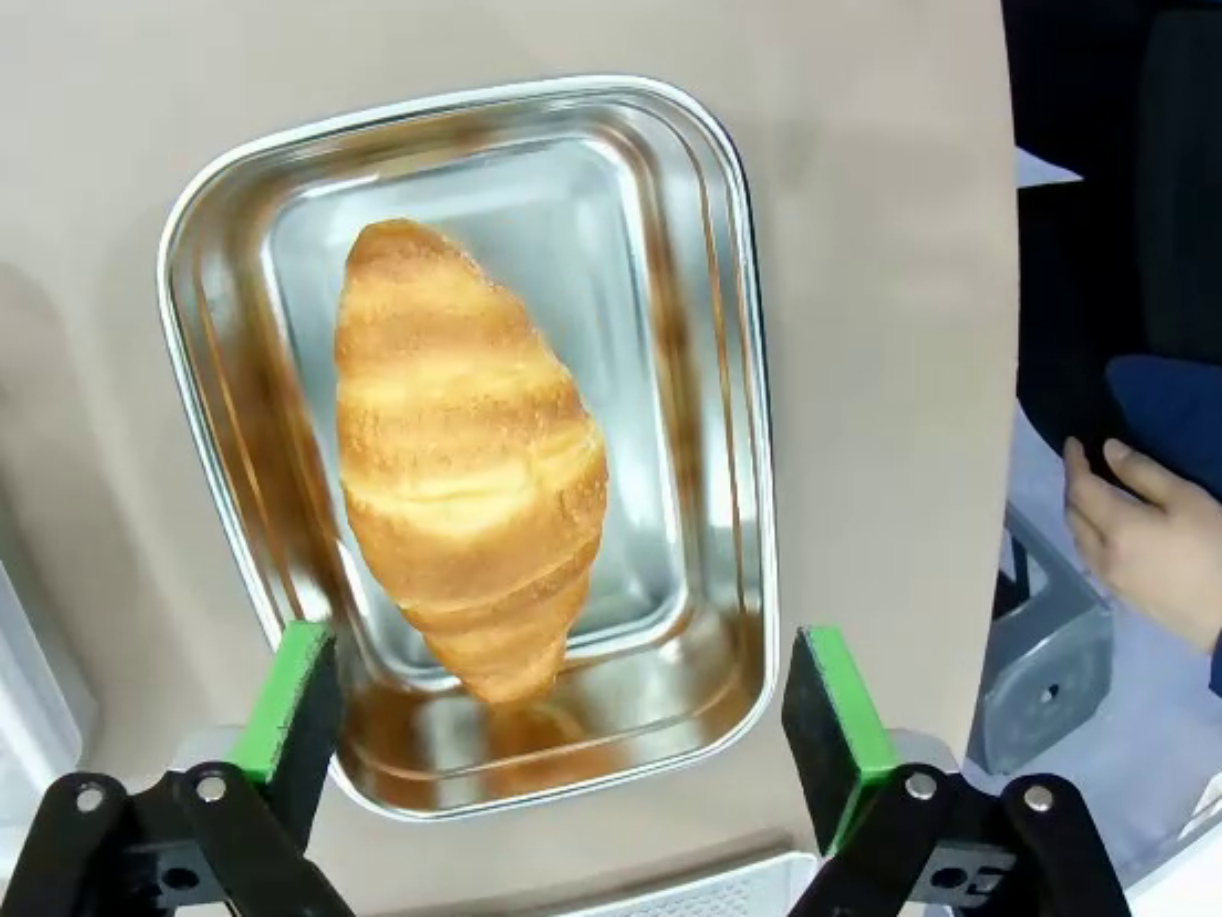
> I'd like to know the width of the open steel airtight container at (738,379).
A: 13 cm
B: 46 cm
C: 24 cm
A
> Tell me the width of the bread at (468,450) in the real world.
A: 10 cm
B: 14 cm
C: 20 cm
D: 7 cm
D
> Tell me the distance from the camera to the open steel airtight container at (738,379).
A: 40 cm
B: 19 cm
B
